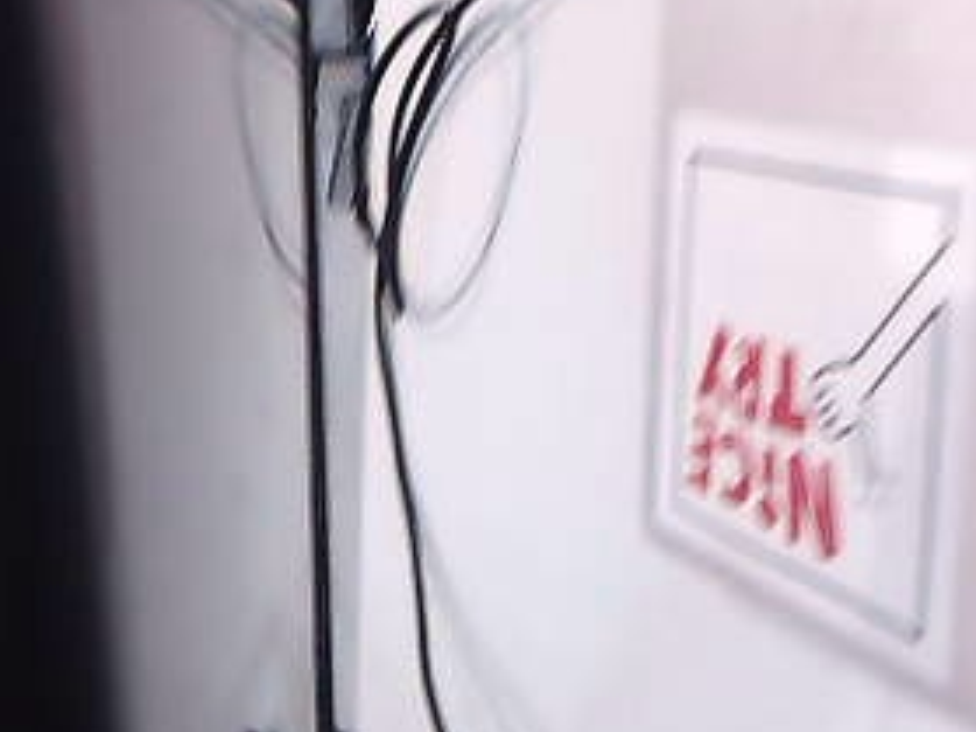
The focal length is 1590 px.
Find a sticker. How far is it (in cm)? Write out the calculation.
Position in the image: (816, 246)
Endpoints: (797, 608), (829, 137)
Size in pixels = √((829 - 797)² + (608 - 137)²) = 472 px
True size ≈ 9.1 cm
Distance = focal length × true size / size in pixels = 1590 × 9.1 / 472 = 30.7 cm
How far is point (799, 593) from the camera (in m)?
0.306
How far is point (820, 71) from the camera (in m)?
0.295
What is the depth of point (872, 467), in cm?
28.6
